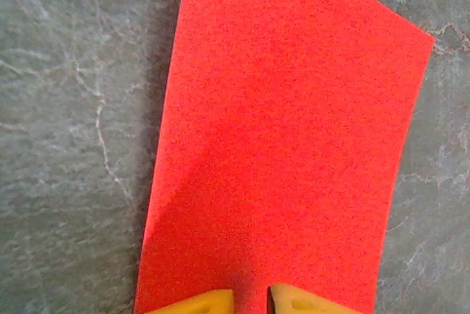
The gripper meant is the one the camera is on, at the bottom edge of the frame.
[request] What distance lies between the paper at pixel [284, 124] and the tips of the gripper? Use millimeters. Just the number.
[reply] 45
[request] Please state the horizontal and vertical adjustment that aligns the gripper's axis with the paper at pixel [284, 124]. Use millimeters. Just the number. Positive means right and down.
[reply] 9, -40
